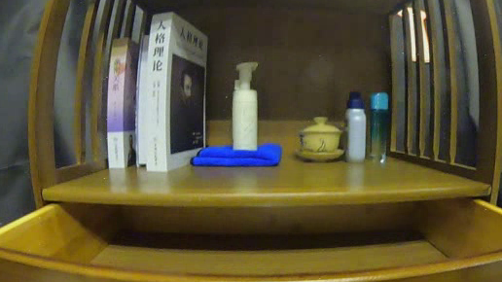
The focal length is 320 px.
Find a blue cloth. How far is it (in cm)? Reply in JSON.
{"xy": [216, 156], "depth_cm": 50.1}
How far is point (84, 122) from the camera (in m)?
0.376
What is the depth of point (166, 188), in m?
0.325
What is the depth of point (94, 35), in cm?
38.0
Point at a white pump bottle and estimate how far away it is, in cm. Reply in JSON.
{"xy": [242, 95], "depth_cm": 53.7}
